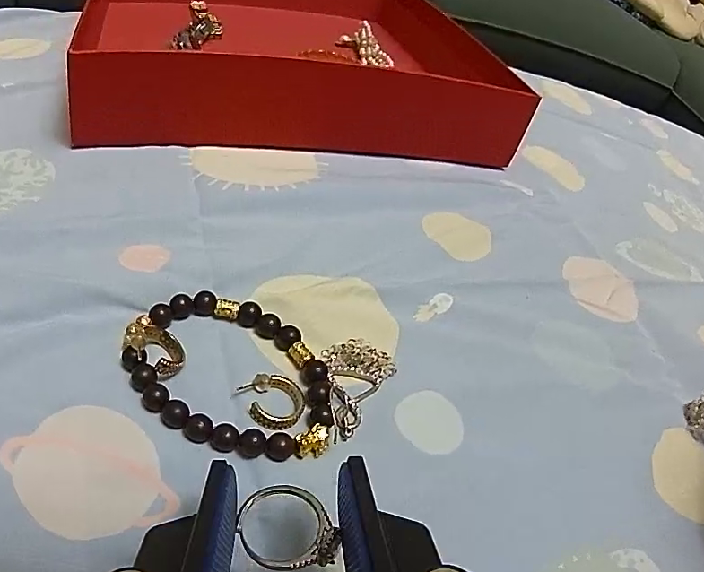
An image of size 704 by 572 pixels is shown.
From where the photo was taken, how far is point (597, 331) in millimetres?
233

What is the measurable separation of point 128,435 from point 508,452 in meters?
0.121

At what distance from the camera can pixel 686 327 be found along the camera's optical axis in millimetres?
261

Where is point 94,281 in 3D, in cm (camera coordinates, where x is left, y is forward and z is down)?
(8.9, 17.8, -0.3)

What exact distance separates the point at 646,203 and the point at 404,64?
20.3 centimetres

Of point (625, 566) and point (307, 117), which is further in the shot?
point (307, 117)

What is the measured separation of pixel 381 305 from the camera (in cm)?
20.7

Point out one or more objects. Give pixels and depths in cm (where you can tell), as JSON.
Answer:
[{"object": "dark bead bracelet", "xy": [218, 368]}, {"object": "silver ring", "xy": [290, 529]}, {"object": "red tray", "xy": [290, 117], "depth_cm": 25.3}, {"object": "gold hoop earring", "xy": [272, 399]}]

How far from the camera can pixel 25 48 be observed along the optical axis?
29.5cm

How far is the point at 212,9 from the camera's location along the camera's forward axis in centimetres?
40.1

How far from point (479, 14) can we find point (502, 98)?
782 millimetres

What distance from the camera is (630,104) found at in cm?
113.0

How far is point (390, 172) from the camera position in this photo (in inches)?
10.85

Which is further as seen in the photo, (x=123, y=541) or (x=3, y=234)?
(x=3, y=234)

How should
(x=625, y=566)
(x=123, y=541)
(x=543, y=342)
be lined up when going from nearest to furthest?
(x=123, y=541) < (x=625, y=566) < (x=543, y=342)

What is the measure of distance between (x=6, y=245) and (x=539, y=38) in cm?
105.0

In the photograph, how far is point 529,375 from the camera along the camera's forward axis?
20.2cm

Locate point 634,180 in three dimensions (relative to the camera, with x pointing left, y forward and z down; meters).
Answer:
(-0.213, 0.376, -0.082)
